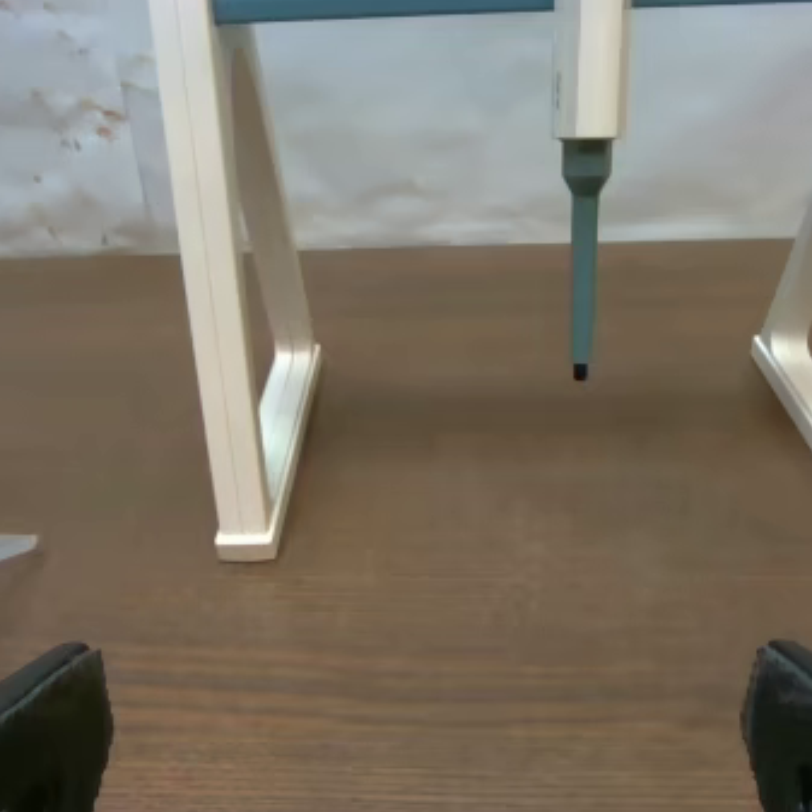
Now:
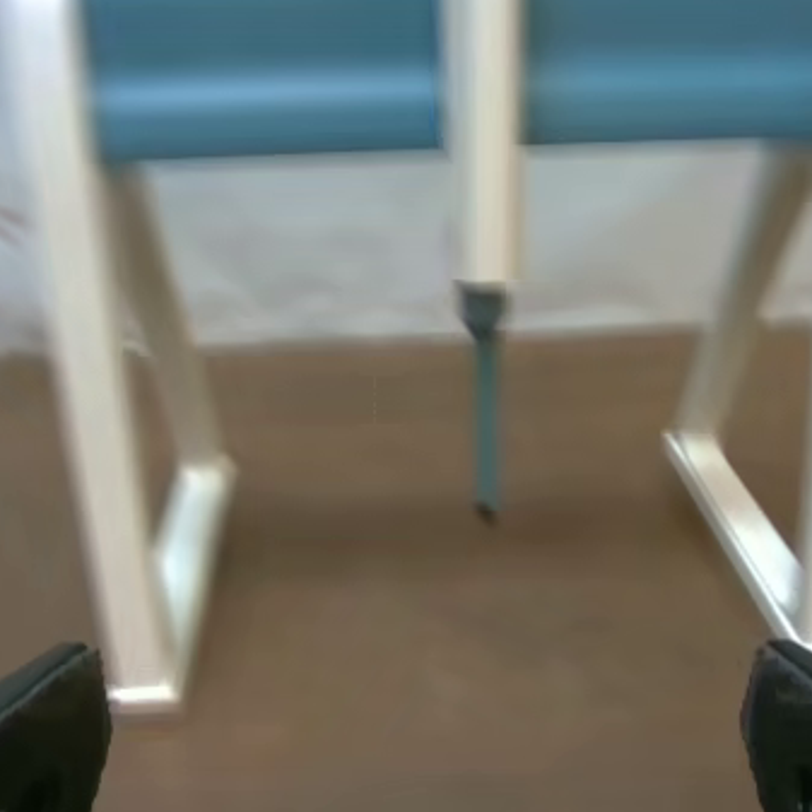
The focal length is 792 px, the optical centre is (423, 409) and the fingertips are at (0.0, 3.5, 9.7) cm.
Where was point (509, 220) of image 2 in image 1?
[622, 69]
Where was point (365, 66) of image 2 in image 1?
out of view
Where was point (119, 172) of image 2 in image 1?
[230, 39]
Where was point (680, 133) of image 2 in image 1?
out of view
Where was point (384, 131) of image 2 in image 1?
out of view
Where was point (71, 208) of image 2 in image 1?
[191, 67]
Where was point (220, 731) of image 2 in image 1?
[312, 578]
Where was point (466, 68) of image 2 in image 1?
out of view
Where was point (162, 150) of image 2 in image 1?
[273, 12]
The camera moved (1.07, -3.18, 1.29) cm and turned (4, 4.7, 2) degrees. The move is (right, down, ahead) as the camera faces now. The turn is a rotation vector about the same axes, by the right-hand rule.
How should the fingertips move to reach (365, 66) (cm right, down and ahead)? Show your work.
Match in image 1: out of view, so can't triangulate
Estimated depth ≈ 26.5 cm
Right of the camera = (x - centre x) · depth / focal length = (365 - 423) · 26.5 / 792 = -1.9 cm
Down from the camera = (y - centre y) · depth / focal length = (66 - 409) · 26.5 / 792 = -11.5 cm
From the fingertips = (right, down, depth) - fingertips = (-1.9, -11.5, 26.5) - (0.0, 3.5, 9.7) = (-1.9, -15.0, 16.8) cm
Between the fingers? no
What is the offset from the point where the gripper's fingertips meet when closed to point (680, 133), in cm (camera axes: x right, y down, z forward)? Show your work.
Match in image 1: out of view, so can't triangulate
Estimated depth ≈ 28.0 cm
Right of the camera = (x - centre x) · depth / focal length = (680 - 423) · 28.0 / 792 = 9.1 cm
Down from the camera = (y - centre y) · depth / focal length = (133 - 409) · 28.0 / 792 = -9.8 cm
From the fingertips = (right, down, depth) - fingertips = (9.1, -9.8, 28.0) - (0.0, 3.5, 9.7) = (9.1, -13.3, 18.3) cm
Between the fingers? no
